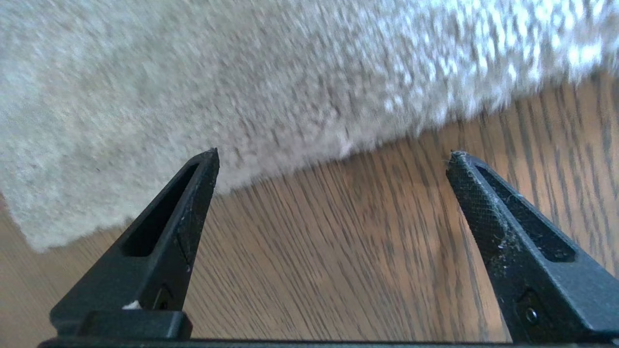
Q: Any idea how far the surface at (350,19) is from the surface at (395,126) (mm)?
A: 42
Q: So how far away from us is the surface at (395,126) in this picture (mm)?
A: 119
Q: Depth to the surface at (350,19), please. Measure in mm.
A: 108
Q: From the camera's viewpoint, is the surface at (394,244) closer in than the surface at (546,53)? Yes or no?
A: No.
Q: the depth at the surface at (154,302) (mm)?
A: 66
Q: The surface at (362,175) further away than the surface at (595,275)? Yes or no?
A: Yes.
